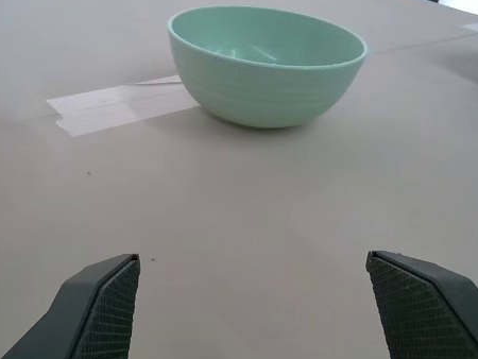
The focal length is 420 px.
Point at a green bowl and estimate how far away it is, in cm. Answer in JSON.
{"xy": [262, 68], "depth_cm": 24.6}
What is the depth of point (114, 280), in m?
0.083
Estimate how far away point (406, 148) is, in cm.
29.4
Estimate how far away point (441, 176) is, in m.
0.269
